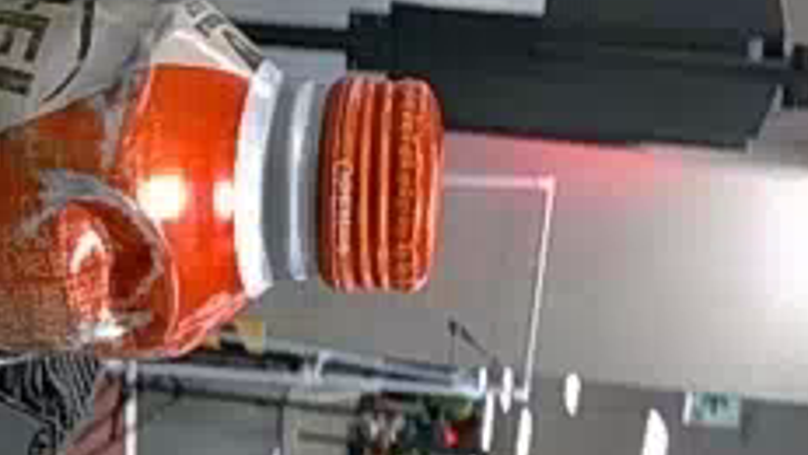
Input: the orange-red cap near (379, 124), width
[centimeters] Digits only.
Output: 2.1
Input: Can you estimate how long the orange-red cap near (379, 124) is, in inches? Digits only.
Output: 1.4
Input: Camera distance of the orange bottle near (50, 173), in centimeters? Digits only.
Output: 11.1
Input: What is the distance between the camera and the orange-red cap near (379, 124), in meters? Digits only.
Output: 0.127
